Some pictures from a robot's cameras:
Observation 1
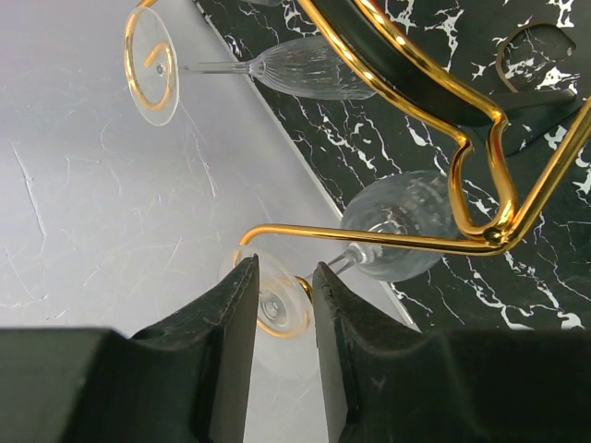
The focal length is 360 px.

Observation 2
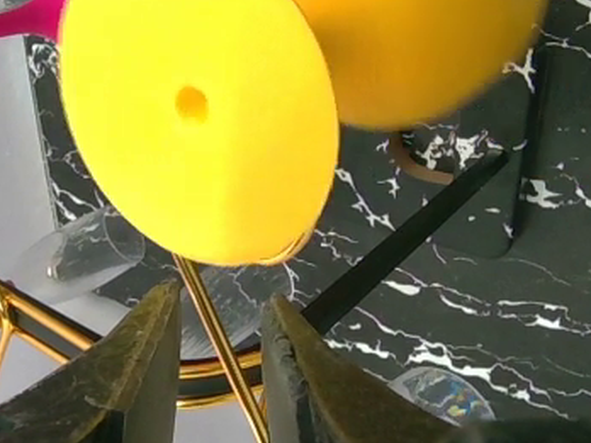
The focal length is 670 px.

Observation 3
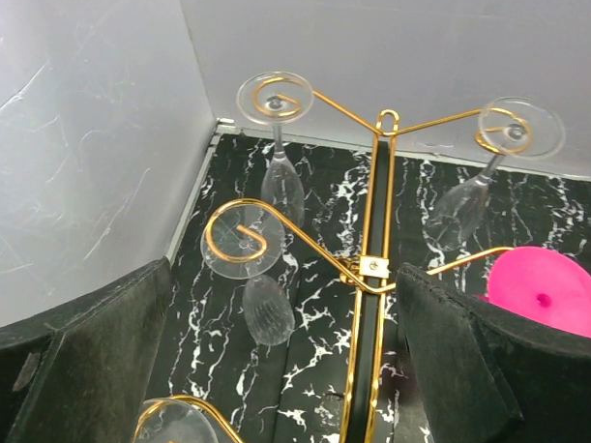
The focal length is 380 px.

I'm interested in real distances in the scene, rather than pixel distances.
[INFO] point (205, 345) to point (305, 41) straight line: 462 millimeters
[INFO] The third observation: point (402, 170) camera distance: 658 millimeters
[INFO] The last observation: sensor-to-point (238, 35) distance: 575 millimeters
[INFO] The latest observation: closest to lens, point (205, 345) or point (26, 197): point (26, 197)
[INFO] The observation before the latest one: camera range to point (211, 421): 629 millimeters
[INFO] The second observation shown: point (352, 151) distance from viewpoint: 456 millimeters
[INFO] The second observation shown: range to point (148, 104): 147 millimeters
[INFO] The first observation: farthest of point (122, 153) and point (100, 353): point (122, 153)
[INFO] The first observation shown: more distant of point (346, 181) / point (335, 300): point (346, 181)
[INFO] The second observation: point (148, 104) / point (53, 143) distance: 584 millimeters
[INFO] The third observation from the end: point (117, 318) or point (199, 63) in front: point (117, 318)
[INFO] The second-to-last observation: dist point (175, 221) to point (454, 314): 363 millimeters
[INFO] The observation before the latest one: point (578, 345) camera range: 444 millimeters
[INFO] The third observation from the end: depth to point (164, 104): 203 millimeters
